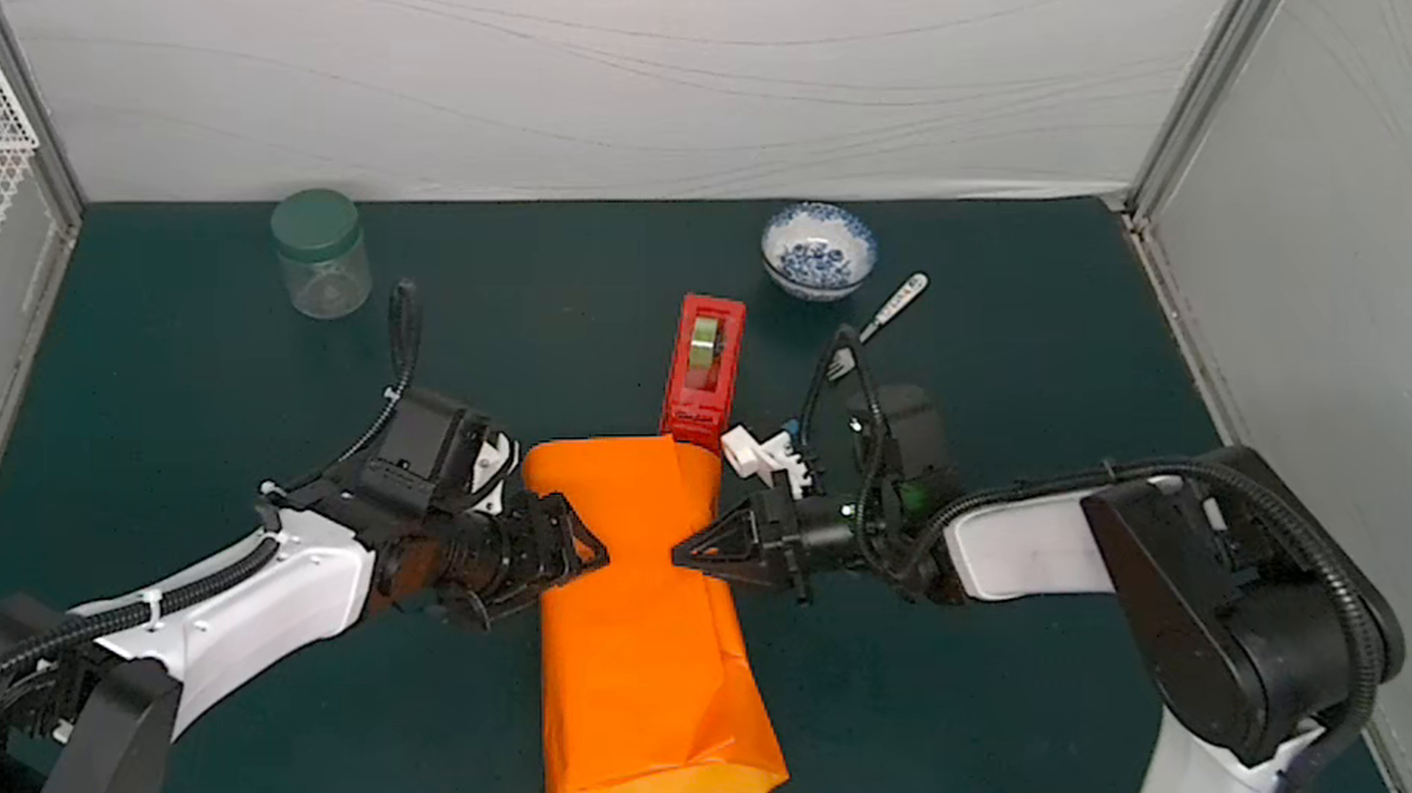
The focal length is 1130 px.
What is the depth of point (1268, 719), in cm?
50.3
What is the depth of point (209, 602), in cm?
53.4
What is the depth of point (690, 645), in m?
0.85
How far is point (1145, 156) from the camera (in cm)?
124.4
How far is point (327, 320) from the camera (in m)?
1.15
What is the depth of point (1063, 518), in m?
0.63
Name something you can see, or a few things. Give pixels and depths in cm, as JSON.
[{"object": "green lid glass jar", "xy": [317, 238], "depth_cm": 107.8}, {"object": "blue white ceramic bowl", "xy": [817, 255], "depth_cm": 118.6}, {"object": "silver fork", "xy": [840, 364], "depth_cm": 111.5}]
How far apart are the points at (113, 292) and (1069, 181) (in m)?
1.05
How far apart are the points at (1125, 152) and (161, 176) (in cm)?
105.9
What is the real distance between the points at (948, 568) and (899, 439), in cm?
9.7
